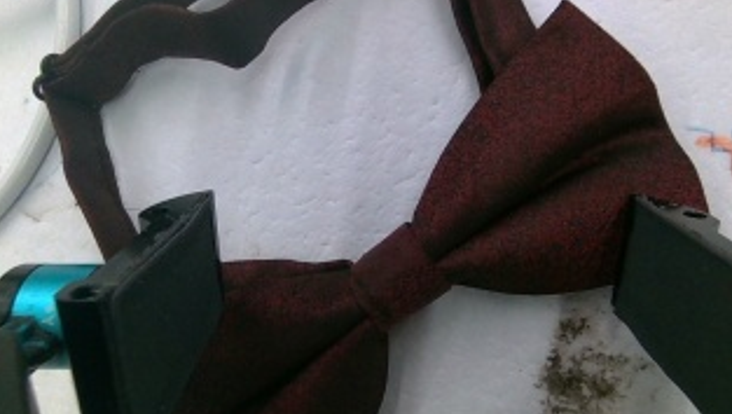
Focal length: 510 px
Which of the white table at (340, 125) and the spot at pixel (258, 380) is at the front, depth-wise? the spot at pixel (258, 380)
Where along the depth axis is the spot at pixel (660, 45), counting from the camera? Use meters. 0.111 meters
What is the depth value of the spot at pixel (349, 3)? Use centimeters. 12.3 centimeters
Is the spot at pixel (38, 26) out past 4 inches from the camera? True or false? true
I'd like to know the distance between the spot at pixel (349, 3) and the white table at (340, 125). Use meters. 0.031 meters
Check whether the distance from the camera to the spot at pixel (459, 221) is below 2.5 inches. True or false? false
